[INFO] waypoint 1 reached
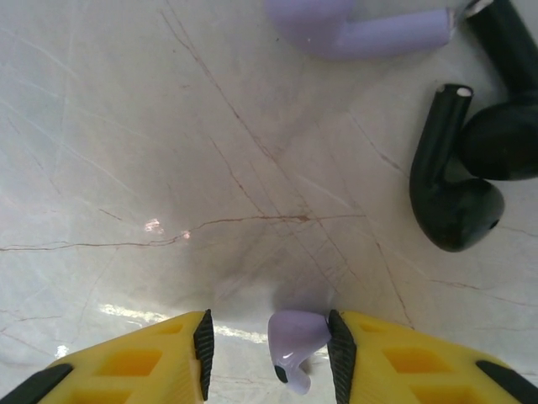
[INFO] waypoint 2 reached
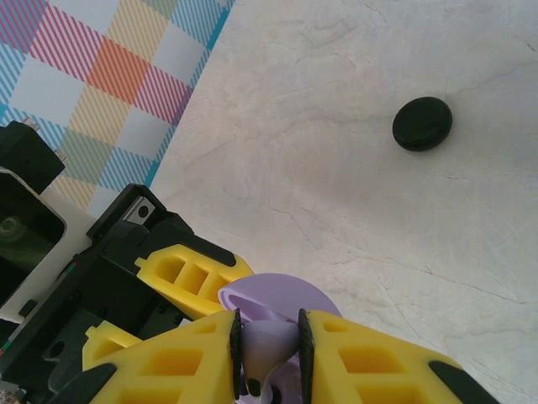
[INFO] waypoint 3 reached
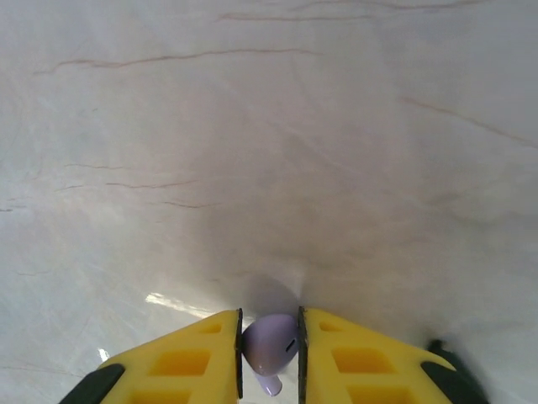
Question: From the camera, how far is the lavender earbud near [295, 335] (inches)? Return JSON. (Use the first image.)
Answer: {"estimate_in": 3.4}

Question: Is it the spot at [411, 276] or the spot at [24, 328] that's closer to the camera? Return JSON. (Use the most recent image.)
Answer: {"estimate": "spot at [411, 276]"}

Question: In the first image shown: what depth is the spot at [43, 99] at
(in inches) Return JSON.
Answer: {"estimate_in": 3.1}

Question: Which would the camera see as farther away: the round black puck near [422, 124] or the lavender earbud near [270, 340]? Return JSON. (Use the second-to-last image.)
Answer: {"estimate": "round black puck"}

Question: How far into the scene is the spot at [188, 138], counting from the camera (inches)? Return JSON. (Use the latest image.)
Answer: {"estimate_in": 3.2}

